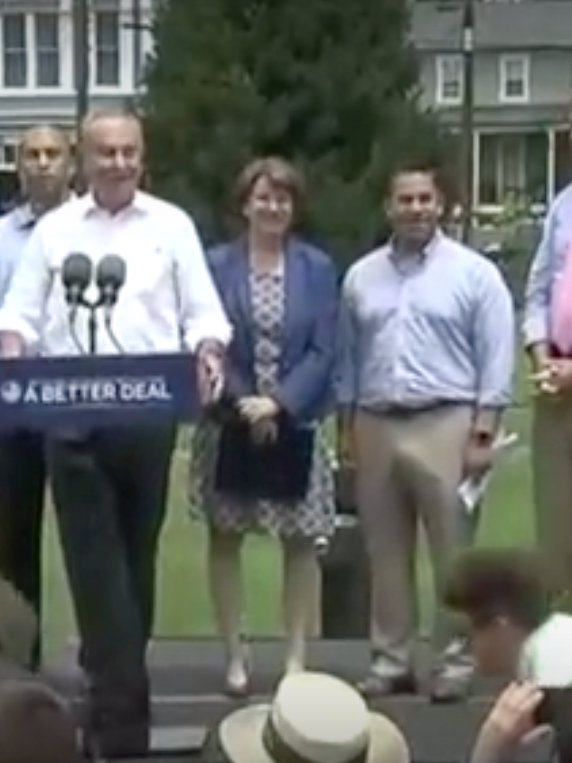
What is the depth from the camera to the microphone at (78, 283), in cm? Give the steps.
Opposite edges: (76, 253), (76, 306)
Actual size across the view ≈ 13.3 cm
Apparent size = 306 - 253 = 53 px
Focal length ≈ 2480 px
Distance from the camera = focal length * actual size / apparent size = 2480 * 13.3 / 53 = 622.3 cm
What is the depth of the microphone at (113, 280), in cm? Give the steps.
Opposite edges: (112, 254), (108, 307)
Actual size across the view ≈ 13.2 cm
Apparent size = sqrt((112 - 108)^2 + (307 - 254)^2) = 53 px
Distance from the camera = focal length * actual size / apparent size = 2480 * 13.2 / 53 = 617.7 cm
